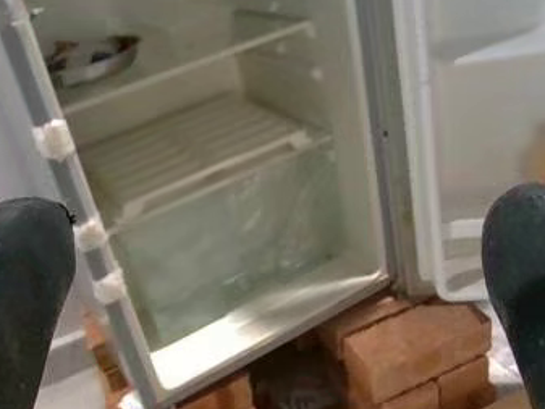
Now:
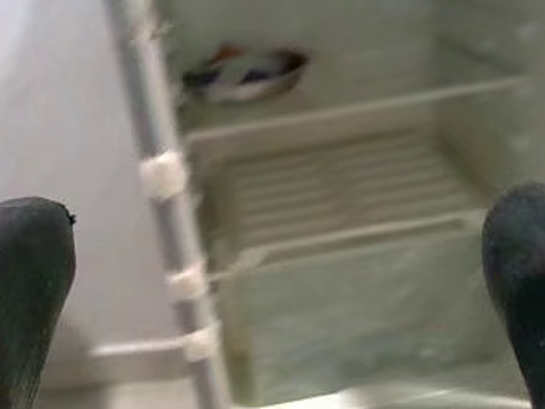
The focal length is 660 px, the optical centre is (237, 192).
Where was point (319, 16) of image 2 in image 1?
[131, 6]
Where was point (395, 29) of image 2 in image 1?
[195, 8]
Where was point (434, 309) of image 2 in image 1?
[283, 224]
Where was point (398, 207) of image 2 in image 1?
[237, 147]
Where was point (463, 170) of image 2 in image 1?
[276, 110]
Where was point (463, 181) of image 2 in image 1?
[279, 117]
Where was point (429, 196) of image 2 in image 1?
[258, 133]
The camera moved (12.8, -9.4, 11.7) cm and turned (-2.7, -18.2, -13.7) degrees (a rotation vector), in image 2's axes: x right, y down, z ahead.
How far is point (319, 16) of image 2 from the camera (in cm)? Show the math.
Match in image 1: (131, 6)
Lens distortion: small
Corrected for the turn = (131, 6) rotated by (2.7, 18.2, 13.7) degrees = (393, -25)
Disparity in x = 393 - 319 = 74 px
Pixels from centre = 393 - 237 = 156 px
Depth = (focal length * move right - pixels from centre * move ahead) / disparity = (660 * 12.8 - 156 * 11.7) / 74 = (8448 - 1825.2) / 74 = 6622.8 / 74 = 89.5 cm
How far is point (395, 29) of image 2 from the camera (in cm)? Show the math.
Match in image 1: (195, 8)
Lens distortion: small
Corrected for the turn = (195, 8) rotated by (2.7, 18.2, 13.7) degrees = (460, -13)
Disparity in x = 460 - 395 = 65 px
Pixels from centre = 460 - 237 = 223 px
Depth = (focal length * move right - pixels from centre * move ahead) / disparity = (660 * 12.8 - 223 * 11.7) / 65 = (8448 - 2609.1) / 65 = 5838.9 / 65 = 89.8 cm
